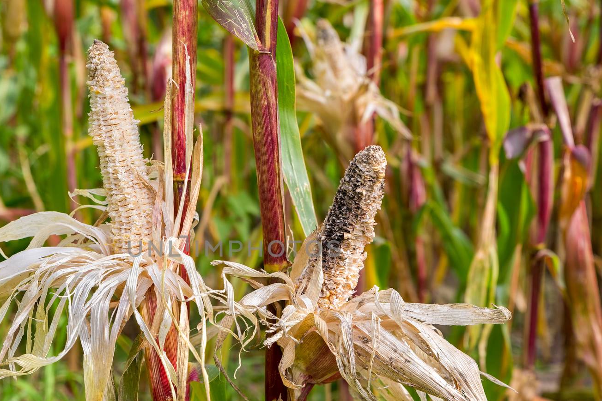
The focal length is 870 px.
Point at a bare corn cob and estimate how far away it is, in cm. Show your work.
Location: (118, 152)
Edge pixels: (98, 40), (136, 250)
Size in pixels = √((136 − 98)² + (250 − 40)²) = 213 px
Real size ≈ 16.4 cm
Depth = focal length × real size ÷ size in pixels = 870 × 16.4 ÷ 213 = 67.0 cm
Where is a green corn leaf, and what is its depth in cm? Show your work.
Location: (292, 135)
Edge pixels: (279, 18), (306, 234)
Size in pixels = √((306 − 279)² + (234 − 18)²) = 218 px
Real size ≈ 19.3 cm
Depth = focal length × real size ÷ size in pixels = 870 × 19.3 ÷ 218 = 77.0 cm
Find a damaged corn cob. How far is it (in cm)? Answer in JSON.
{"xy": [96, 271], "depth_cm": 66.9}
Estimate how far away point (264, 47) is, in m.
0.660
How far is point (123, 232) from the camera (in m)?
0.671
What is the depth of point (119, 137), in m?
0.662
